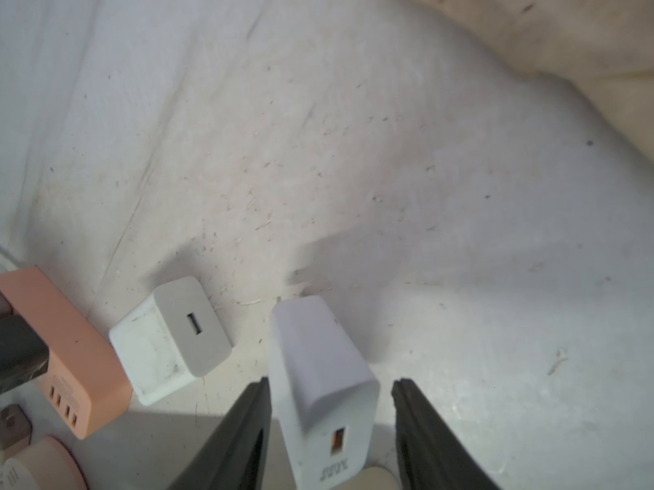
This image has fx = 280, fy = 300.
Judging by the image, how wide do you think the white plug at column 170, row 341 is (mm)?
~64 mm
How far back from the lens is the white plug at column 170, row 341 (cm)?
~15.3 cm
